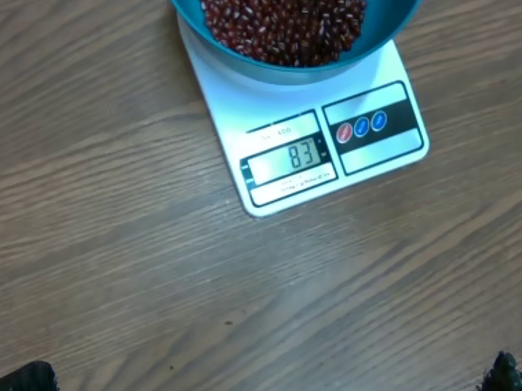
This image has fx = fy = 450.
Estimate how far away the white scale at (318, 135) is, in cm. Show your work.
Actual size ≈ 15.2 cm
Opposite edges: (213, 120), (399, 54)
Size in the image = √((399 - 213)² + (120 - 54)²) = 197 px
Distance = focal length × actual size / size in the image = 450 × 15.2 / 197 = 34.7 cm
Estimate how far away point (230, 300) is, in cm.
34.0
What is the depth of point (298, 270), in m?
0.35
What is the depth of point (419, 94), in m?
0.37
